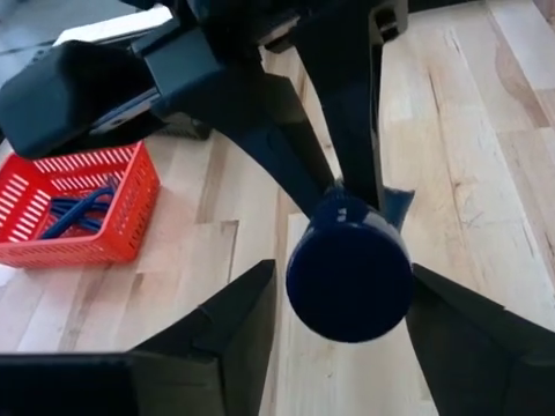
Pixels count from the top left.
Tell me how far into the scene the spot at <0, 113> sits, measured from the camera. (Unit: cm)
It's about 13 cm away.

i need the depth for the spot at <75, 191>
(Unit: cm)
Somewhere near 40 cm.

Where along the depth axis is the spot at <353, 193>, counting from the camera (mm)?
It's 119 mm away.

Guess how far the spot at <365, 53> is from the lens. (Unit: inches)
About 4 in from the camera.

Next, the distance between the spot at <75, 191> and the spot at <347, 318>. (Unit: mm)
Around 391 mm, point to point.

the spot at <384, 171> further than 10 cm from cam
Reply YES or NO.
YES.

